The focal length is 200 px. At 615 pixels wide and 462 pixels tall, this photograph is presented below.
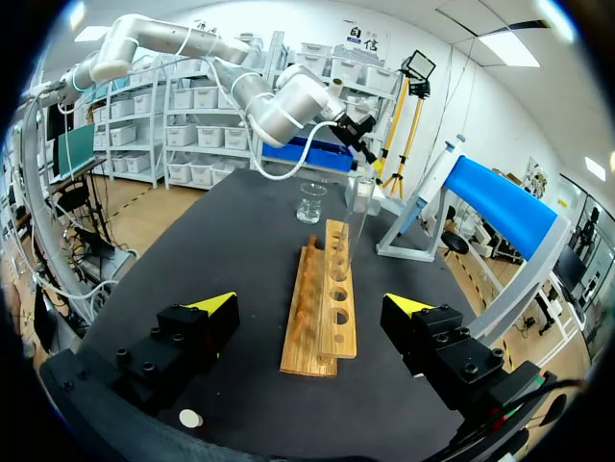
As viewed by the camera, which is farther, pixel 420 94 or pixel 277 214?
pixel 420 94

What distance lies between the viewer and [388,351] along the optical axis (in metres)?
0.24

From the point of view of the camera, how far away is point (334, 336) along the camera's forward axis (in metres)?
0.17

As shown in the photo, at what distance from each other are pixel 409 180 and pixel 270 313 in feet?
8.53

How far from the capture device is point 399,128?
2.04 metres

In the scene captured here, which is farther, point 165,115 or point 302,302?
point 165,115

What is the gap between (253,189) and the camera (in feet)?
2.02

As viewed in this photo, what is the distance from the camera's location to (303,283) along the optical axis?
30.4 cm

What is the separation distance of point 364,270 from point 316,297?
0.457 feet

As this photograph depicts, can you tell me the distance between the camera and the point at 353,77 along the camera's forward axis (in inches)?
57.08

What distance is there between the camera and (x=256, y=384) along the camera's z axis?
0.17 m

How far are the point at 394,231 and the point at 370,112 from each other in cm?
155.7

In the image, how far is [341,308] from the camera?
0.20 metres

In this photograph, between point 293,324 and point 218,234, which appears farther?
point 218,234

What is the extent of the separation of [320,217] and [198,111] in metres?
1.91

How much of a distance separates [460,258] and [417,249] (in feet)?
7.15

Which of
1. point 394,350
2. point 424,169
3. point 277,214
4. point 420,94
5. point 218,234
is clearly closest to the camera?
point 394,350

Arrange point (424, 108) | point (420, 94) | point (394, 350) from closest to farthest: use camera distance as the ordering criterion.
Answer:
point (394, 350) < point (420, 94) < point (424, 108)

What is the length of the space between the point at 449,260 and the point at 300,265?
7.341 ft

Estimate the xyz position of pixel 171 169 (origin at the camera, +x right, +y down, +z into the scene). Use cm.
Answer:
(-161.9, -63.6, 188.2)

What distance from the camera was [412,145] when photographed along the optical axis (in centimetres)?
215.1

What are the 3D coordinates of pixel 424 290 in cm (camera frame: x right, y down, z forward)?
(23.3, 13.5, 35.8)

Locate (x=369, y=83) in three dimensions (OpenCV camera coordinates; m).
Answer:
(0.518, -1.264, 1.439)
